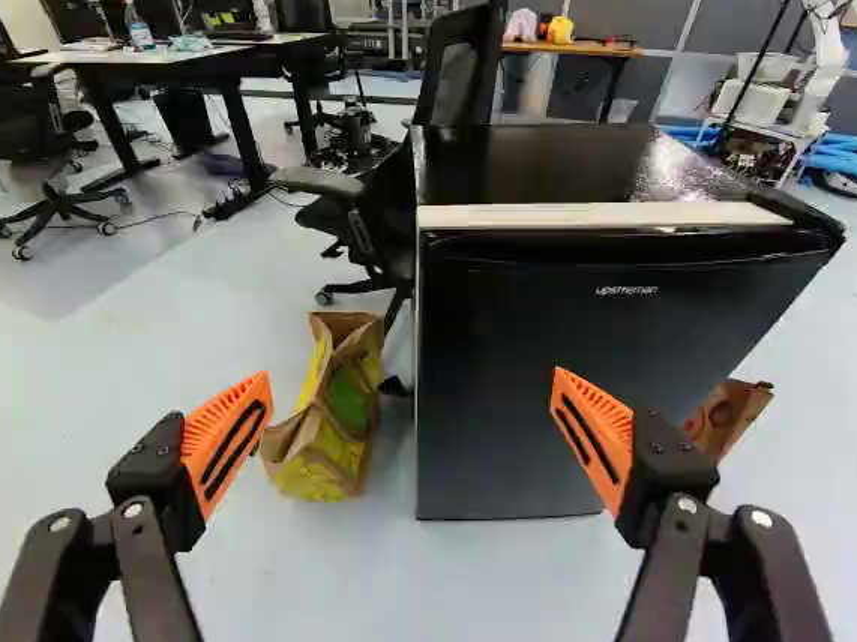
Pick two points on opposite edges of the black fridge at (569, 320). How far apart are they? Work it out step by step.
True size: about 45.1 cm
Opposite edges: (418, 322), (778, 318)
Apparent size = sqrt((778 - 418)^2 + (322 - 318)^2) = 360 px
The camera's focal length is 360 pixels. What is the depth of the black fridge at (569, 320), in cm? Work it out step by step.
Distance = focal length * true size / apparent size = 360 * 45.1 / 360 = 45.1 cm
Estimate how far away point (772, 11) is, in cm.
210.0
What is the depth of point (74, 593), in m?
0.09
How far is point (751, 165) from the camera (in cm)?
221.3
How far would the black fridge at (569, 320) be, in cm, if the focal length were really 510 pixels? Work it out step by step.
Distance = focal length * true size / apparent size = 510 * 45.1 / 360 = 63.9 cm
